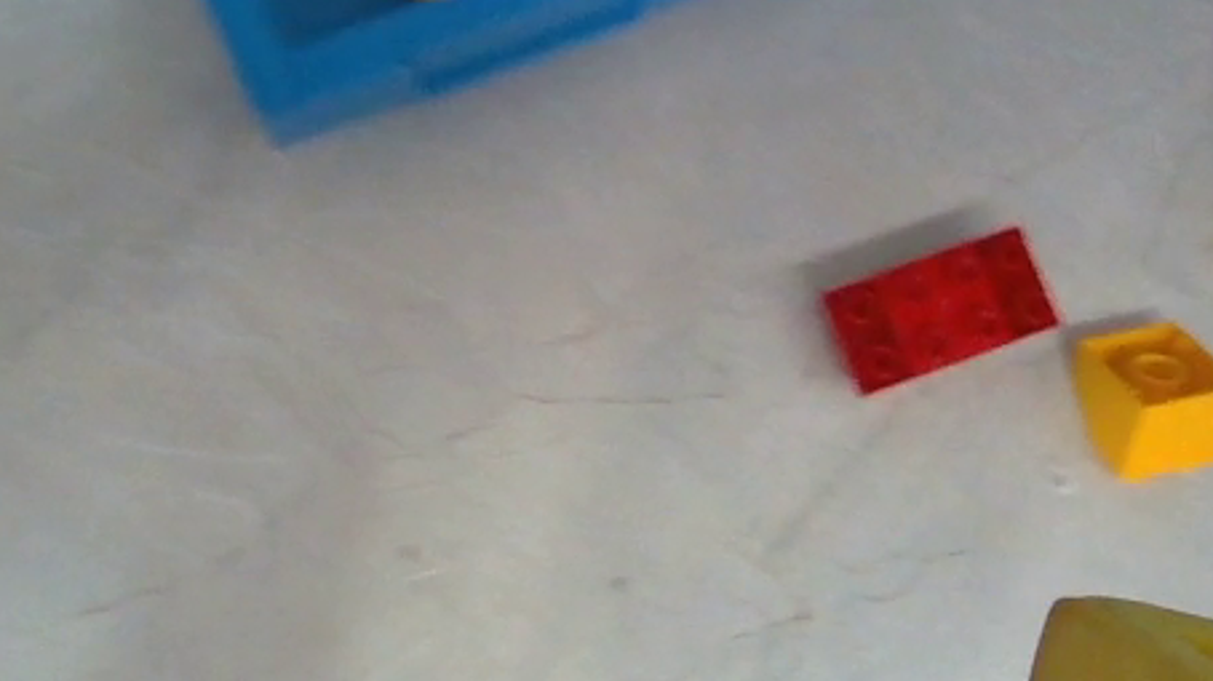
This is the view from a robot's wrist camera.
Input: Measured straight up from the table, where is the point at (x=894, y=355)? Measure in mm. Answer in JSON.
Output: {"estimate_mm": 20}
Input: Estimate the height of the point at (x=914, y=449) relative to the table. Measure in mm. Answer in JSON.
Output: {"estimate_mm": 0}
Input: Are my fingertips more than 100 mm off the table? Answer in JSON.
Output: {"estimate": true}
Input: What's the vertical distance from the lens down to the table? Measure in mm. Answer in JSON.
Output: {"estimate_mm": 312}
